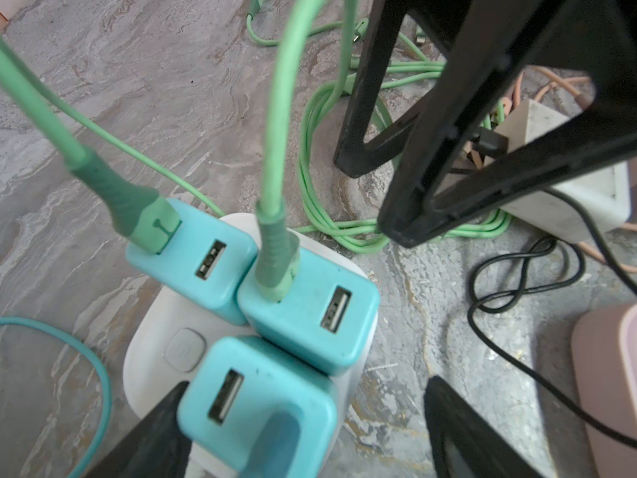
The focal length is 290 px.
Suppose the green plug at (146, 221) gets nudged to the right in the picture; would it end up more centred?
yes
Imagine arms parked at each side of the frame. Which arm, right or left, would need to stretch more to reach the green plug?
right
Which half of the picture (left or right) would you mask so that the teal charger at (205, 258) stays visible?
right
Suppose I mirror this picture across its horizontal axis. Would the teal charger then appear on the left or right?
left
